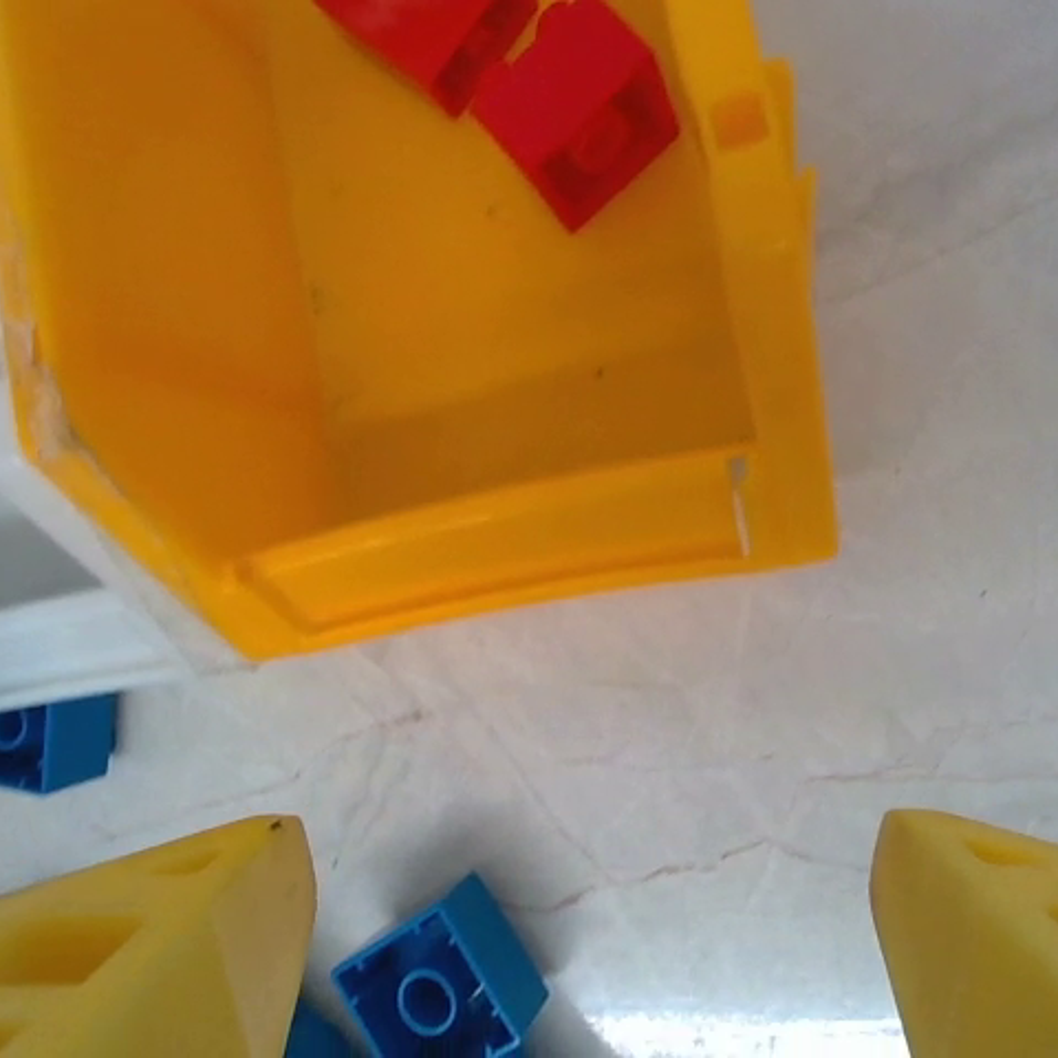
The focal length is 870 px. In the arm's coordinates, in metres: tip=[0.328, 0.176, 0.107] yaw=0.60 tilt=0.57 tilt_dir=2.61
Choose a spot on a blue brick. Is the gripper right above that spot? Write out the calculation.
Blue brick: at (450, 986)
Going straight down, the gripper lands at: (706, 719)
Gap right in the image ~ -0.050 m
Gap up in the image ~ -0.052 m
Image right, in the arm's axes = (cos(yaw), sin(yaw)) = (cos(0.60), sin(0.60)) = (0.825, 0.565)
Image up, in the arm's axes = (-sin(yaw), cos(yaw)) = (-0.565, 0.825)
Move = gap right * image right + gap up * image up = -0.050 * (0.825, 0.565) + (-0.052) * (-0.565, 0.825) = (-0.012, -0.071) m
New position = tip + move = (0.328, 0.176) + (-0.012, -0.071) = (0.316, 0.105) m
Distance to move = sqrt((-0.012)**2 + (-0.071)**2) = 0.072 m
Lined up (within 0.02 m)? 0.072 >= 0.02, so no
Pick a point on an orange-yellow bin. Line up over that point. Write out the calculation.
Orange-yellow bin: at (325, 364)
Going straight down, the gripper lands at: (706, 719)
Gap right in the image ~ -0.089 m
Gap up in the image ~ 0.082 m
Image right, in the arm's axes = (cos(yaw), sin(yaw)) = (cos(0.60), sin(0.60)) = (0.825, 0.565)
Image up, in the arm's axes = (-sin(yaw), cos(yaw)) = (-0.565, 0.825)
Move = gap right * image right + gap up * image up = -0.089 * (0.825, 0.565) + 0.082 * (-0.565, 0.825) = (-0.120, 0.017) m
New position = tip + move = (0.328, 0.176) + (-0.120, 0.017) = (0.208, 0.193) m
Distance to move = sqrt((-0.120)**2 + 0.017**2) = 0.121 m
Lined up to begin with (within 0.02 m)? 0.121 >= 0.02, so no
